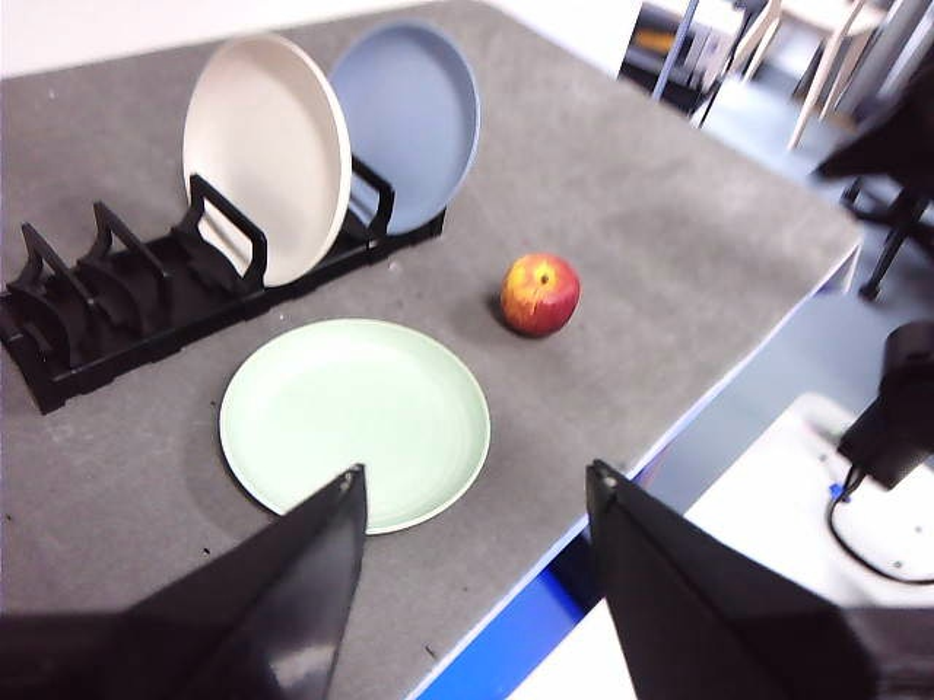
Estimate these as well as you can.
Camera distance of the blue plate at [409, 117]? 66 centimetres
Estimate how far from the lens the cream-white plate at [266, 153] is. 59 centimetres
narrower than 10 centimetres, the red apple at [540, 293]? yes
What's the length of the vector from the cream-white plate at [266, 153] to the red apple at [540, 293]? 27 centimetres
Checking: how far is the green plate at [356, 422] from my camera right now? 52 centimetres
